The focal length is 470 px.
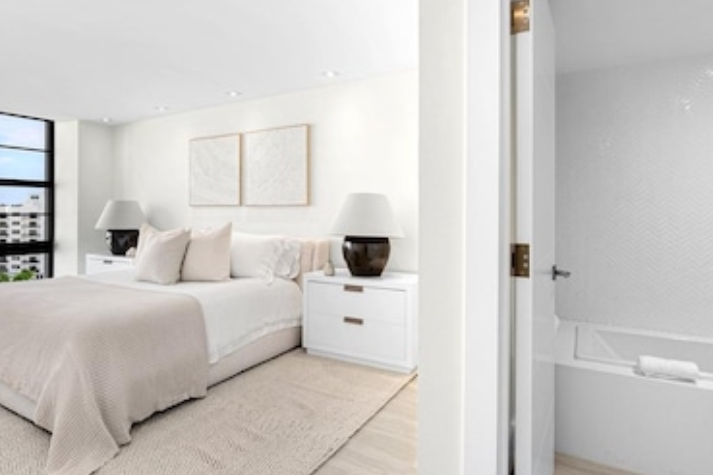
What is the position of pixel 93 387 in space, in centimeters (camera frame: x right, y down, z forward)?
(-124, 70, 206)

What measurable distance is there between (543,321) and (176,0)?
7.85ft

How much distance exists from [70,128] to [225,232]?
10.3 ft

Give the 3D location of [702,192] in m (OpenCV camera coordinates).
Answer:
(1.96, -0.27, 2.93)

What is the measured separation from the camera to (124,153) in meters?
5.56

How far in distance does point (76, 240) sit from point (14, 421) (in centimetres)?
353

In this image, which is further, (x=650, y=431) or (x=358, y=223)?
(x=358, y=223)

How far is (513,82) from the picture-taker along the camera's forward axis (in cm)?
140

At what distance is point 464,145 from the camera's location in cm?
133

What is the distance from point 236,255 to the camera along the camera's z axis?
3942mm

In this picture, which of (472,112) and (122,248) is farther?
(122,248)

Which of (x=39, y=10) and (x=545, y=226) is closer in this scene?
(x=545, y=226)

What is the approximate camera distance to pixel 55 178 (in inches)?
216

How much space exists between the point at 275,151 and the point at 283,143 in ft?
0.37

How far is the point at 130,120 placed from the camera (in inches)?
212

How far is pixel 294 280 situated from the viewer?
3.82 meters

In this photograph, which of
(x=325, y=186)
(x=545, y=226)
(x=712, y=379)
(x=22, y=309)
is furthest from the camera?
(x=325, y=186)

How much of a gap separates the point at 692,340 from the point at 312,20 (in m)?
2.90

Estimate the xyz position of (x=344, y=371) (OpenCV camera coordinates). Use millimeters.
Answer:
(-109, 932, 3264)

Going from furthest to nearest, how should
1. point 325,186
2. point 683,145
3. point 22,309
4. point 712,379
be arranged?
point 325,186 > point 683,145 > point 22,309 > point 712,379

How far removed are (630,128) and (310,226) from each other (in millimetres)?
2521

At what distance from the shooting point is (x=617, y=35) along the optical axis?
255 centimetres

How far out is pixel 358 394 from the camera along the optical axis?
113 inches
